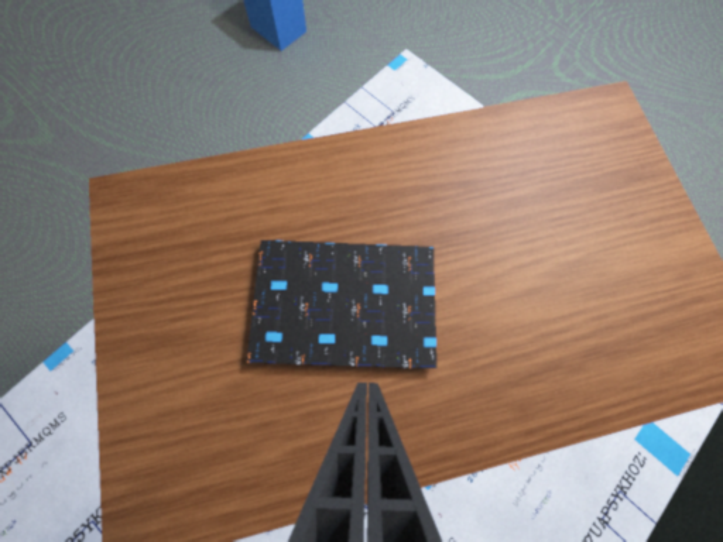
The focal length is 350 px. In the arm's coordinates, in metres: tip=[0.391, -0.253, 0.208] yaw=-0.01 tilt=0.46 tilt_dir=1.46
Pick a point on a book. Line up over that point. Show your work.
Book: at (343, 305)
Where the gripper would land: (357, 383)
Error right in the image: about -0.017 m
Error up in the image: about 0.075 m
Image right, in the arm's axes = (cos(yaw), sin(yaw)) = (cos(-0.01), sin(-0.01)) = (1.000, -0.010)
Image up, in the arm's axes = (-sin(yaw), cos(yaw)) = (0.010, 1.000)
Move = error right * image right + error up * image up = -0.017 * (1.000, -0.010) + 0.075 * (0.010, 1.000) = (-0.016, 0.075) m
Target = tip + move = (0.391, -0.253) + (-0.016, 0.075) = (0.375, -0.178) m
Length of the move = sqrt((-0.016)^2 + 0.075^2) = 0.077 m
Already lined up (within 0.02 m)? 0.077 >= 0.02, so no
